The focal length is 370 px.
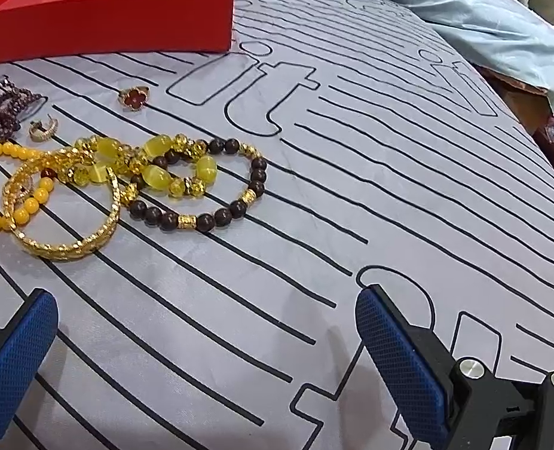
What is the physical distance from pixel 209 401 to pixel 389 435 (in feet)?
0.217

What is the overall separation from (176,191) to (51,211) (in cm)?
6.2

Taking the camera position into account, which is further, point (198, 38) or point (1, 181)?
point (198, 38)

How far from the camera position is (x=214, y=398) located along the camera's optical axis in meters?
0.116

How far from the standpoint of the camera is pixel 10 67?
22.2cm

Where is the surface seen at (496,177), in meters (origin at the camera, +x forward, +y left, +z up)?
(0.215, -0.149, 0.027)

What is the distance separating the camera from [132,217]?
0.521 feet

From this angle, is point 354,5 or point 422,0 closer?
point 354,5

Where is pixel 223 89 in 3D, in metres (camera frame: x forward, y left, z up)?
(0.228, 0.033, 0.088)

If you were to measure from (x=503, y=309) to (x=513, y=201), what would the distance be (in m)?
0.084

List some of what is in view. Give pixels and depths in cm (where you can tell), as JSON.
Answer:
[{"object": "red-stone ring", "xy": [134, 97]}, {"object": "dark bead bracelet", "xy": [205, 222]}, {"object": "thick gold bangle", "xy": [64, 207]}, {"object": "empty red tray", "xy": [97, 17], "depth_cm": 21.8}]

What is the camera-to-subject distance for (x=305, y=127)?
0.214 meters

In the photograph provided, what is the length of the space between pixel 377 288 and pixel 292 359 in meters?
0.042

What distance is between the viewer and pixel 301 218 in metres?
0.173

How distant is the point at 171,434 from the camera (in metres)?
0.106

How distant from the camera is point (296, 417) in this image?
116 millimetres

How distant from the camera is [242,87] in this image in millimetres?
233

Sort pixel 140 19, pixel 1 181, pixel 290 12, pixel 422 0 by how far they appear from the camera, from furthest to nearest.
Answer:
pixel 422 0 > pixel 290 12 > pixel 140 19 > pixel 1 181
